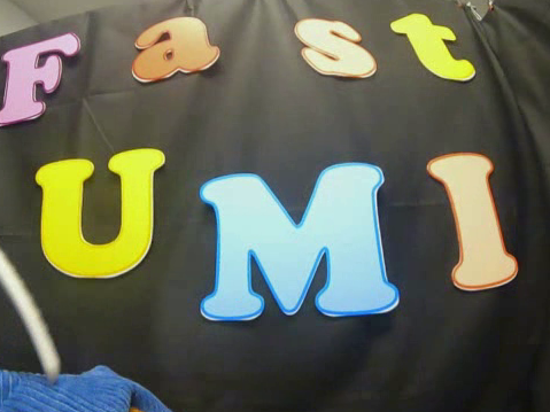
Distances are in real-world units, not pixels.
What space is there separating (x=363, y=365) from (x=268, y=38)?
0.841 metres

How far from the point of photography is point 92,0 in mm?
2254

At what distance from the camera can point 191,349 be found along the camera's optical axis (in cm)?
62.1

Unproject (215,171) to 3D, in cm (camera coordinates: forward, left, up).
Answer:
(75.1, 12.0, 8.0)

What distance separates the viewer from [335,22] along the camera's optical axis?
0.883 m

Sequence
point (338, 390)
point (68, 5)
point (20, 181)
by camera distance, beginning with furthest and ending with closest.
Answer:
point (68, 5), point (20, 181), point (338, 390)

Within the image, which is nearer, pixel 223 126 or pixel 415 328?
pixel 415 328

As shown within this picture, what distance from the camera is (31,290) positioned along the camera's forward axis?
2.183ft

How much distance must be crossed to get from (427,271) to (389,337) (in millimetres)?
152

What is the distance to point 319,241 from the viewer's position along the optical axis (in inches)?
26.65

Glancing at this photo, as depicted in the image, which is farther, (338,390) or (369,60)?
(369,60)

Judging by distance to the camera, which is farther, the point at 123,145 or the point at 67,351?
the point at 123,145

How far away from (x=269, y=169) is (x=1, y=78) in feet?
2.900

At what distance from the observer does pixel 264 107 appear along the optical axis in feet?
2.605

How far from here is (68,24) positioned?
0.915 meters

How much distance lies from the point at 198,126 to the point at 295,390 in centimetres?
63.6

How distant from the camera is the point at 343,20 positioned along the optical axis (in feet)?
2.909

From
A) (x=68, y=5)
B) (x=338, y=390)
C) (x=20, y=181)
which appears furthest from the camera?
(x=68, y=5)

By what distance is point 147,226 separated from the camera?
0.726 metres

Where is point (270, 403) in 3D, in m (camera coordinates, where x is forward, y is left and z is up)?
(0.578, -0.024, -0.388)

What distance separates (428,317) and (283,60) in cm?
68.9

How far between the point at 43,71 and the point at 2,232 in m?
0.561

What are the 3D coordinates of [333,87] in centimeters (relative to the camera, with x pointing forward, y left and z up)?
(80.6, -15.5, 29.8)
